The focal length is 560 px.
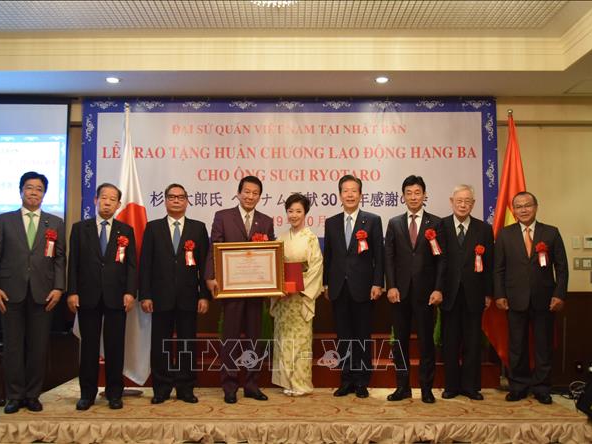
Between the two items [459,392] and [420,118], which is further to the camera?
[420,118]

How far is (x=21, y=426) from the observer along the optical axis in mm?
3540

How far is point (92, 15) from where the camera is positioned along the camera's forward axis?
4676 millimetres

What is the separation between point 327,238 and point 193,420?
156 centimetres

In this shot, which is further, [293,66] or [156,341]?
[293,66]

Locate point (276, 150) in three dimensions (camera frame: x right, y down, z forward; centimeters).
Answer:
(-20, -73, 572)

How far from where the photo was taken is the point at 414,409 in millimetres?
3832

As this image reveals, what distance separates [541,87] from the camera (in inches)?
219

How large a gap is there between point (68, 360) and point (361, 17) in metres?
4.19

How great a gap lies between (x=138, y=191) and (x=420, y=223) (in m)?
2.39

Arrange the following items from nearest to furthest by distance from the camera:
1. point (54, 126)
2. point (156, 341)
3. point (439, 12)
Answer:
point (156, 341), point (439, 12), point (54, 126)

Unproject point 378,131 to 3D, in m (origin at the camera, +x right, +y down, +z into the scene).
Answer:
(0.84, -0.92, 5.74)

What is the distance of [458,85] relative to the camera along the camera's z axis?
18.0 ft

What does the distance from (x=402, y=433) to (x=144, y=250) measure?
2131 millimetres

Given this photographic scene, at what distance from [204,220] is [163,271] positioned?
1792 millimetres

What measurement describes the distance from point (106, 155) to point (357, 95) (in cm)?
264

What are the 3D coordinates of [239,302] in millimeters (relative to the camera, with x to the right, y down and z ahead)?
(-402, 572, 3979)

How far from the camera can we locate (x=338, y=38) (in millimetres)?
5067

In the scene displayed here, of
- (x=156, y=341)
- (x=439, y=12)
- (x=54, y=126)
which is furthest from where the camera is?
(x=54, y=126)

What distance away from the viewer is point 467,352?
4.13m

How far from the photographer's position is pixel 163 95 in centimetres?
576

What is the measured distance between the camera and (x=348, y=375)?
4137 mm

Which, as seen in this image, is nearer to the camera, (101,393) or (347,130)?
(101,393)
